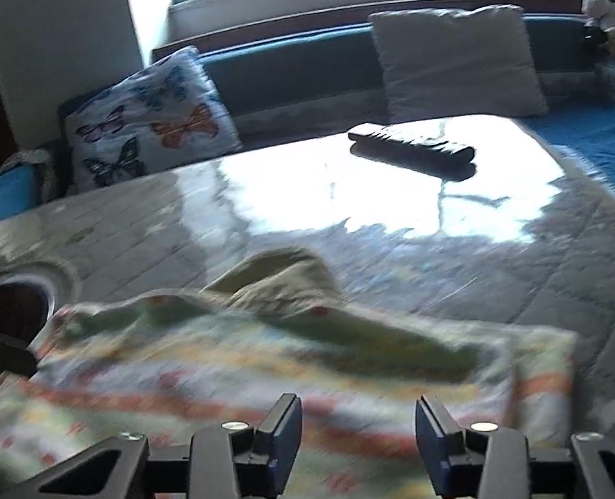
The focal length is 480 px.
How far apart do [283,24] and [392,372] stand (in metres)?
2.20

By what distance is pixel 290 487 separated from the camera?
0.535 ft

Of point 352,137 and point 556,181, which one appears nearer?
point 556,181

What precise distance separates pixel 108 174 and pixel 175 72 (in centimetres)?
45.4

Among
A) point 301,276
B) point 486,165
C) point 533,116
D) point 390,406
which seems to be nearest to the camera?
point 390,406

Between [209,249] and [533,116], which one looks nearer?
[209,249]

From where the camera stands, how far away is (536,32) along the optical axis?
1634 millimetres

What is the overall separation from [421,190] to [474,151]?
0.09 meters

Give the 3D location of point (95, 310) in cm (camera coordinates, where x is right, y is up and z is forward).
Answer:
(-14.8, -3.9, 31.0)

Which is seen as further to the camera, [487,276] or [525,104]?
[525,104]

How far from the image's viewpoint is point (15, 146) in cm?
206.2

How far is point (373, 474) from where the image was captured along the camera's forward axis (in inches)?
6.47

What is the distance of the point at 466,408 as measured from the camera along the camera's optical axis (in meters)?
0.18

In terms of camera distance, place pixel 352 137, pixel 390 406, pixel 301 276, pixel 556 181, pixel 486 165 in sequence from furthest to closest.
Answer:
pixel 352 137, pixel 486 165, pixel 556 181, pixel 301 276, pixel 390 406

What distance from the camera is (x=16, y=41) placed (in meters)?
1.82

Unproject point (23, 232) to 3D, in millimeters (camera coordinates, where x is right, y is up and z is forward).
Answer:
(-385, 30, 570)

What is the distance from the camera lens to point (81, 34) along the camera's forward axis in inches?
72.39

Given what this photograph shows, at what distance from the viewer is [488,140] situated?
49.8cm

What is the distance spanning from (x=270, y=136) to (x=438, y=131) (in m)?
1.34

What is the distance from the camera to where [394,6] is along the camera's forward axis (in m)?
2.11

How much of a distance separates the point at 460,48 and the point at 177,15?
1555 millimetres

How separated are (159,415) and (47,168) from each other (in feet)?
5.99

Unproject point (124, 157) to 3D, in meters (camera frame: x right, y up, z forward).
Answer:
(-0.651, 0.331, 1.611)
